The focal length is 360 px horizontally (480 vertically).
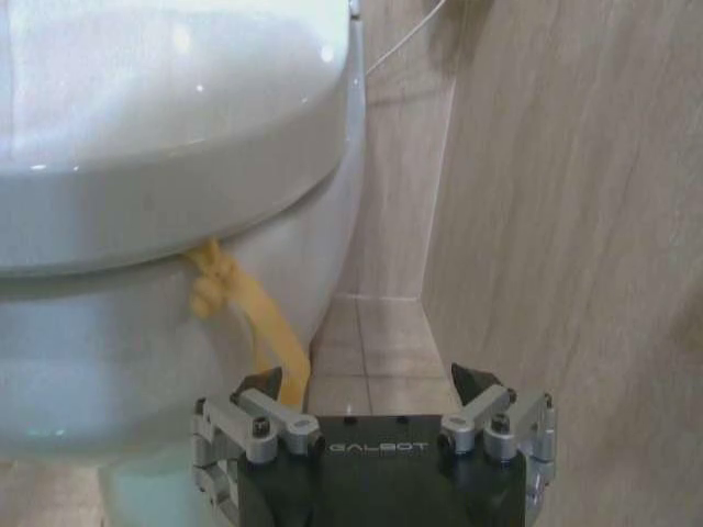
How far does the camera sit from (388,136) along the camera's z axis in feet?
2.730

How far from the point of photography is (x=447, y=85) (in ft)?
2.648

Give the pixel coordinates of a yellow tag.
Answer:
(264, 307)

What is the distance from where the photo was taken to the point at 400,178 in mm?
863

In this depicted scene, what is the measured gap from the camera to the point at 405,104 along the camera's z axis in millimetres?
815
